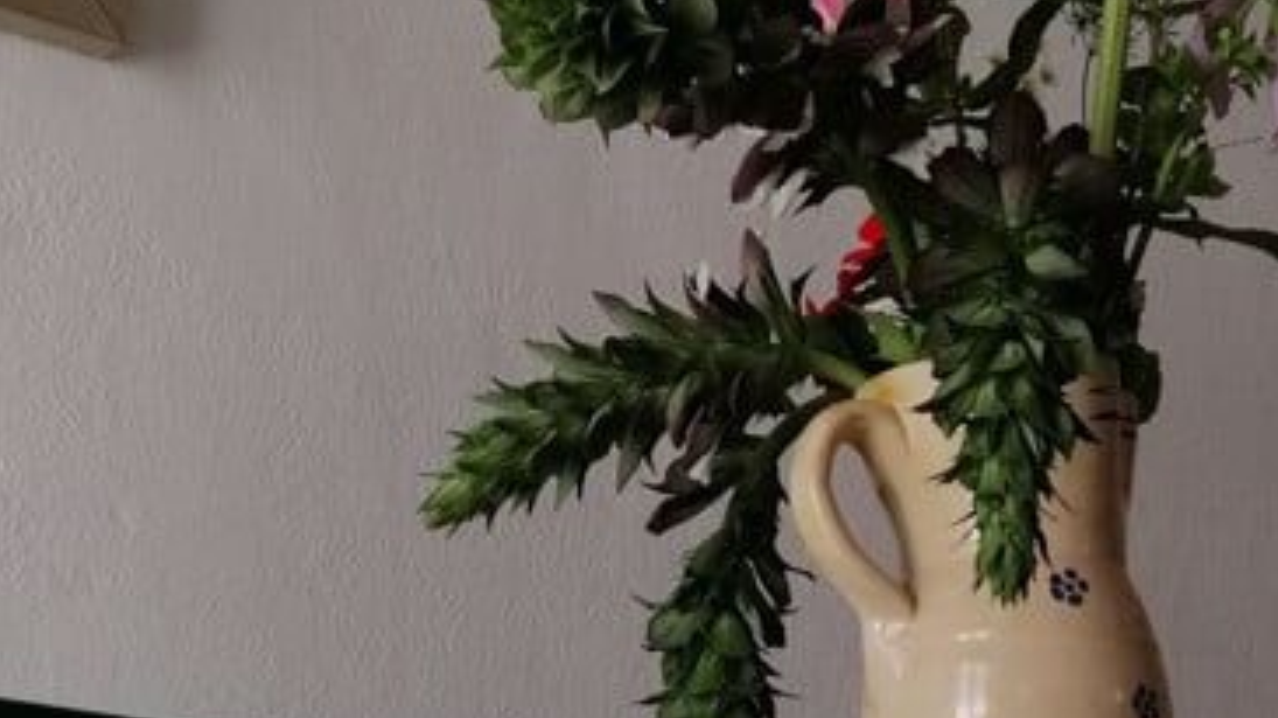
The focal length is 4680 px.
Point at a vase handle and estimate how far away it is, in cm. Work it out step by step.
Pixel: (828, 520)
Edges: (824, 408), (873, 618)
Apparent size = sqrt((873 - 824)^2 + (618 - 408)^2) = 216 px
Physical size: about 8.6 cm
Depth = focal length * physical size / apparent size = 4680 * 8.6 / 216 = 186.3 cm
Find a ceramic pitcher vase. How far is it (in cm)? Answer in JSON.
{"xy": [982, 660], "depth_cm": 184.3}
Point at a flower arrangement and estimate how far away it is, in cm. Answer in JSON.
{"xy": [940, 54], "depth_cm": 190.0}
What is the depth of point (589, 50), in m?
1.785
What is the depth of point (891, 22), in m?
1.873
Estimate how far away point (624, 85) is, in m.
1.797
